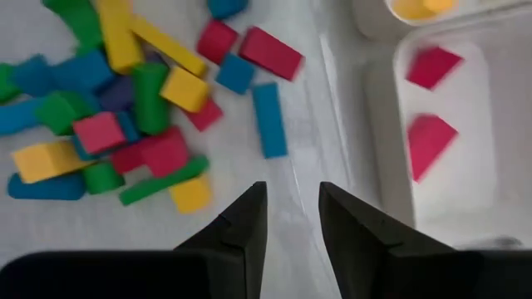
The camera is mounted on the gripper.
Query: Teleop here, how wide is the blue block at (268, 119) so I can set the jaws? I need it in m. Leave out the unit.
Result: 0.024
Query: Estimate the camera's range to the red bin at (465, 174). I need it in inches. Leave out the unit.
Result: 11.4
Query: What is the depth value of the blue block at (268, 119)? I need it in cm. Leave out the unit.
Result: 27.1
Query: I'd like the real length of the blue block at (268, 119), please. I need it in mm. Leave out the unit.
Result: 74
